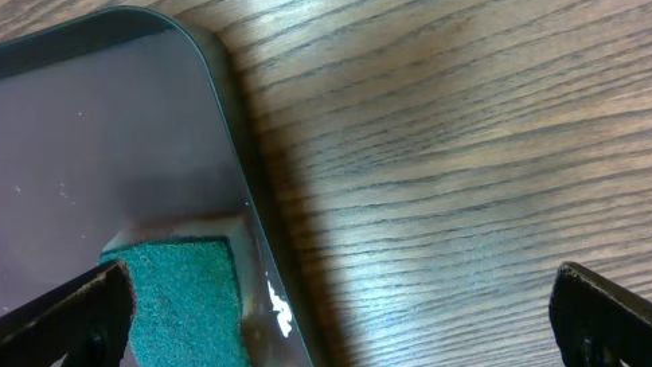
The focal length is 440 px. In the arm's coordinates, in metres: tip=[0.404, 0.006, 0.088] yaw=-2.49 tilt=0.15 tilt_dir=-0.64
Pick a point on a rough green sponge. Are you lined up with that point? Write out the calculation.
Rough green sponge: at (184, 335)
Going straight down, the gripper lands at: (350, 145)
Offset right in the picture ≈ -0.064 m
Offset up in the picture ≈ -0.069 m
Picture right, in the arm's axes = (cos(yaw), sin(yaw)) = (cos(-2.49), sin(-2.49)) = (-0.795, -0.606)
Picture up, in the arm's axes = (-sin(yaw), cos(yaw)) = (0.606, -0.795)
Move = offset right × picture right + offset up × picture up = -0.064 × (-0.795, -0.606) + (-0.069) × (0.606, -0.795) = (0.009, 0.094) m
Target = tip + move = (0.404, 0.006) + (0.009, 0.094) = (0.413, 0.100) m
Distance to move = √(0.009² + 0.094²) = 0.094 m
Lined up (within 0.02 m)? 0.094 ≥ 0.02, so no
